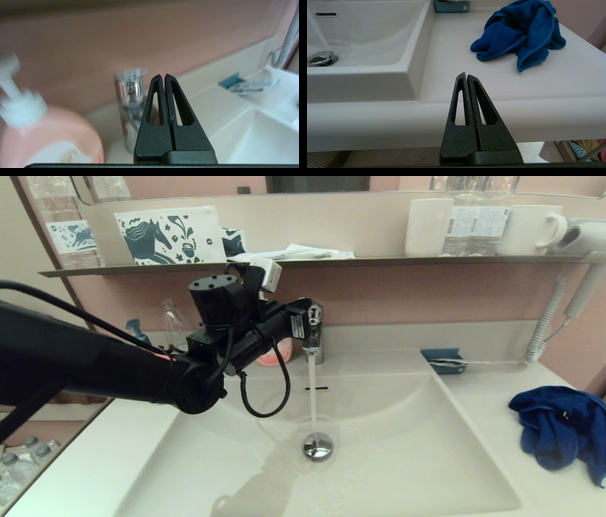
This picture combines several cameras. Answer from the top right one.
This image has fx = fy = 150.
distance camera the towel at pixel <517, 34>
[cm] A rough figure will do.
Answer: ~32 cm
distance camera the surface at <342, 135>
[cm] A rough figure will do.
Answer: ~20 cm
distance camera the surface at <454, 14>
[cm] A rough figure will do.
Answer: ~49 cm
distance camera the surface at <531, 85>
[cm] A rough figure will do.
Answer: ~25 cm
distance camera the surface at <514, 131>
[cm] A rough figure will do.
Answer: ~21 cm
